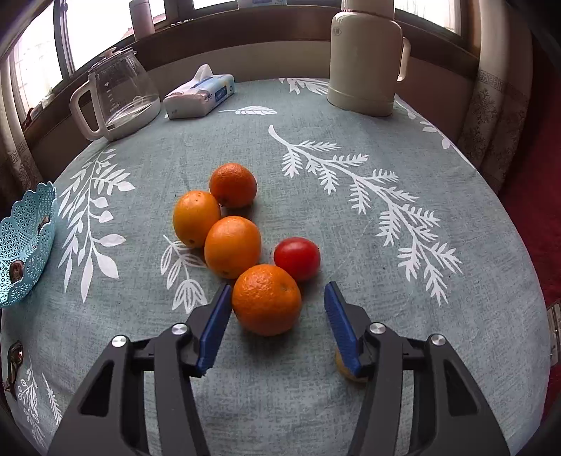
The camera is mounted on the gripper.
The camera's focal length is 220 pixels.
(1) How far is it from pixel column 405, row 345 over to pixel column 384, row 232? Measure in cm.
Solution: 10.6 cm.
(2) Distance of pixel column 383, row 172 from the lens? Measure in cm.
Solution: 19.8 cm.
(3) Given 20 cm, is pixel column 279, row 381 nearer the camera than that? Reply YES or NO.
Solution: YES.
